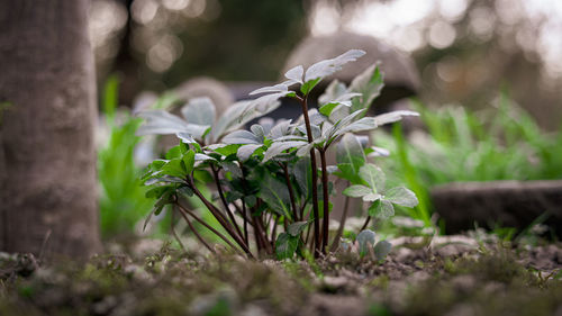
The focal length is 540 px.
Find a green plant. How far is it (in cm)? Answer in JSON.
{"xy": [274, 162], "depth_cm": 60.6}
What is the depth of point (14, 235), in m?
0.788
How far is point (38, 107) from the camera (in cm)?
78.7
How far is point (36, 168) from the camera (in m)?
0.791
